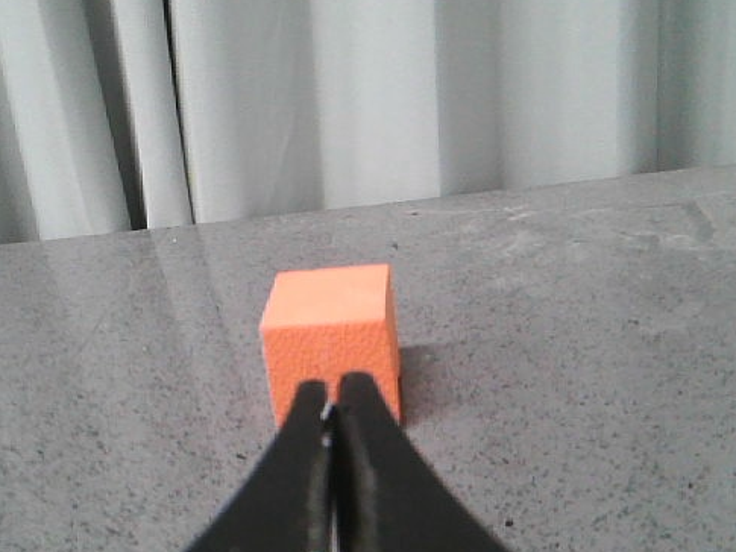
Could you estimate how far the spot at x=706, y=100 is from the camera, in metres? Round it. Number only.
0.68
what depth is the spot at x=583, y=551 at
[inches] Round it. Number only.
11
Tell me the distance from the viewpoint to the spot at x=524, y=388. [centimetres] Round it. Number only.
38
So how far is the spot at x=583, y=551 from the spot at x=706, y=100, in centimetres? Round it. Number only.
52
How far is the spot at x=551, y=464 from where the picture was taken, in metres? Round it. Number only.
0.33
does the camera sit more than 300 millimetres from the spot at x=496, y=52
yes
